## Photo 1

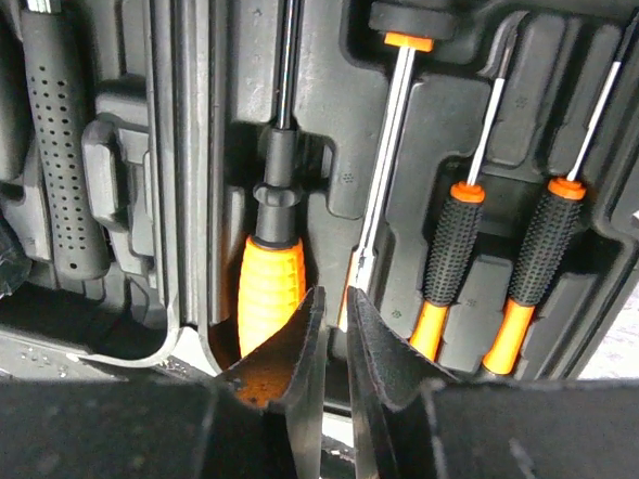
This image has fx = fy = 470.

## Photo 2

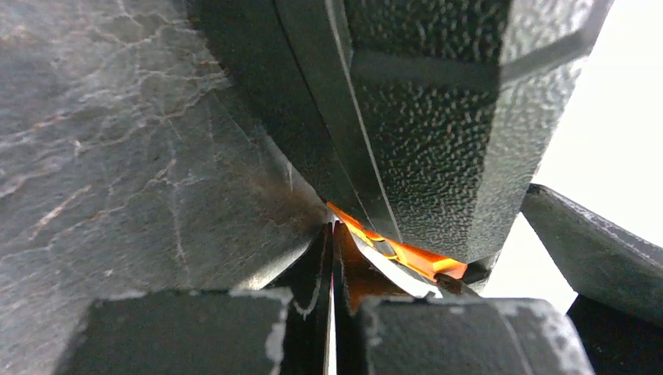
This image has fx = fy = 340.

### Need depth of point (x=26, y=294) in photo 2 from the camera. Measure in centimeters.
6.2

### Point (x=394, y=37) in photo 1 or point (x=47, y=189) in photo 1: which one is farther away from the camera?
point (x=47, y=189) in photo 1

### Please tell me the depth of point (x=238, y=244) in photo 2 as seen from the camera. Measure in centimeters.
10.6

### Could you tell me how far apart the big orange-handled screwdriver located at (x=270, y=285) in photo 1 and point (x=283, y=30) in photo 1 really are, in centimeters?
8.6

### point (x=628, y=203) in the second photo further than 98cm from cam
No.

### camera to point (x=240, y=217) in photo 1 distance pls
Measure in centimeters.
17.1

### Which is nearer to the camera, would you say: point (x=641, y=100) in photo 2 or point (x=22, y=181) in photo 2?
point (x=22, y=181) in photo 2

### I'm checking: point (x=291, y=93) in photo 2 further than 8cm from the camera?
No.

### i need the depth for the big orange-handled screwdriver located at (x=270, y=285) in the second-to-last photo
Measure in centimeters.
17.2

